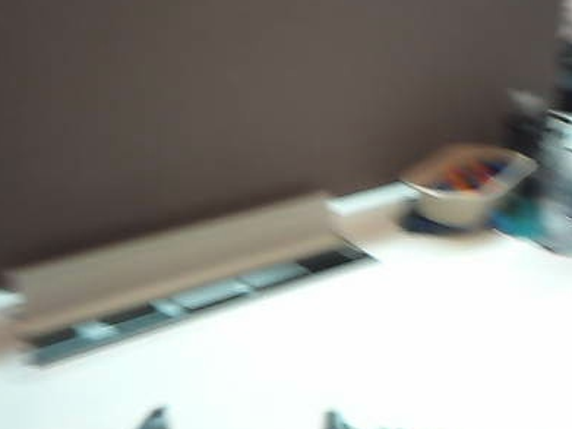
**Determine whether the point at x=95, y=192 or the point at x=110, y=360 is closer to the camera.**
The point at x=110, y=360.

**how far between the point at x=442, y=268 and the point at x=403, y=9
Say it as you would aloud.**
Thirty-two centimetres.

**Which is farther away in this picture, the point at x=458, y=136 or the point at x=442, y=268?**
The point at x=458, y=136.

